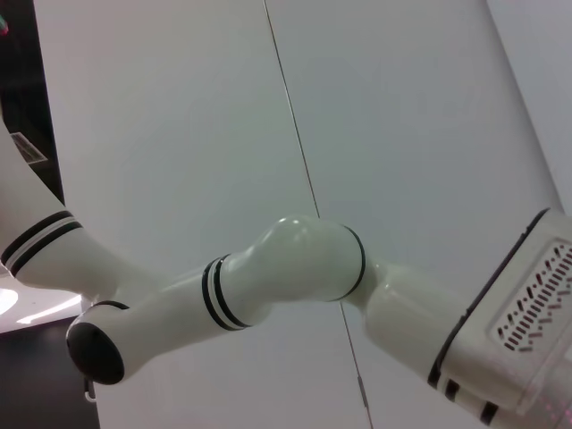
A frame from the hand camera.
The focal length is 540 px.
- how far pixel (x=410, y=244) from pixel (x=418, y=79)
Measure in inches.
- 10.1 in
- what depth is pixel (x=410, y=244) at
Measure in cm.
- 81.0 cm
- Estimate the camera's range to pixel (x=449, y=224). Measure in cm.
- 81.2 cm
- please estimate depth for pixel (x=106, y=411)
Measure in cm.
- 76.8 cm
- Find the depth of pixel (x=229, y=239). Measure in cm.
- 81.2 cm
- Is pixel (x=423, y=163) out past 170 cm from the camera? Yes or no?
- no
